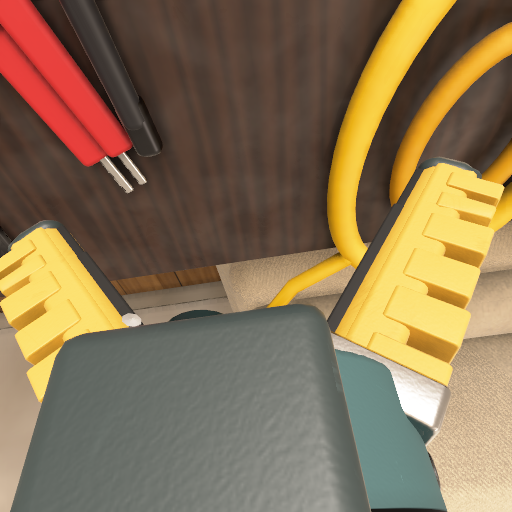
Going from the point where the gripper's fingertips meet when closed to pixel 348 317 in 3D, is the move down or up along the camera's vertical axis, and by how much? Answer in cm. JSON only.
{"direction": "down", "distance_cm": 2.6}

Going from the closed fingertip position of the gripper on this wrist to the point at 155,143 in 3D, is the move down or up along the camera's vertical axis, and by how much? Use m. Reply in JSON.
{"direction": "up", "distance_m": 0.071}

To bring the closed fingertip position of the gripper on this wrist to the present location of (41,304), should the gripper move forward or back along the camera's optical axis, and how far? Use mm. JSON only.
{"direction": "back", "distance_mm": 32}

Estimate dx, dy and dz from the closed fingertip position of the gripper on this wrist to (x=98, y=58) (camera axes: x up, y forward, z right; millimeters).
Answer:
(107, 94, -90)

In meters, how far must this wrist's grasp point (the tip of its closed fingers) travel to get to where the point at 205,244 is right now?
0.257

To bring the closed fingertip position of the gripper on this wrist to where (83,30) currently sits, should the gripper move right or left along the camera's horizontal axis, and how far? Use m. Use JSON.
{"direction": "left", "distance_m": 0.094}

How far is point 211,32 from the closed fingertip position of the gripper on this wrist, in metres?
0.166

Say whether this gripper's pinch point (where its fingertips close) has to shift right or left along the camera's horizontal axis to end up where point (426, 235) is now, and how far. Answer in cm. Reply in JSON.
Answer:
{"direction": "right", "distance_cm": 4.8}

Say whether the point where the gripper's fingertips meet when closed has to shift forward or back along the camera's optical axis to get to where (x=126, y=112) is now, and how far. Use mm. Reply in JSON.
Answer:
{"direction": "forward", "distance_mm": 120}

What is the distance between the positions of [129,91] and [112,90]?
0.034ft

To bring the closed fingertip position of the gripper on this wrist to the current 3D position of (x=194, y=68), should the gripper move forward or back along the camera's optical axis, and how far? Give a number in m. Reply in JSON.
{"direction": "forward", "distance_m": 0.119}

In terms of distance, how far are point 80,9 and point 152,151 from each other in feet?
0.309

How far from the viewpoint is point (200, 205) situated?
1.120 feet

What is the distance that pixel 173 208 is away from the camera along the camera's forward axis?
1.121 ft

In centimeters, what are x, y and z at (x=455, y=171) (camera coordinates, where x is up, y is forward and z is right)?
(2.4, 10.6, 5.7)

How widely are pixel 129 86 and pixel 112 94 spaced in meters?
0.012

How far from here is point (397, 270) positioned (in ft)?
0.288

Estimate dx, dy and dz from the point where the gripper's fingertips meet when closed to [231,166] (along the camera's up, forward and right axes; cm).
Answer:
(6.3, 18.1, -1.5)

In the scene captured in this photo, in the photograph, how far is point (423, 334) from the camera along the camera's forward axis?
7.7cm

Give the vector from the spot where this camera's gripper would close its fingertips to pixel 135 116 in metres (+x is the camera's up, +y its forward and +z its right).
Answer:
(0.083, 0.123, -0.077)
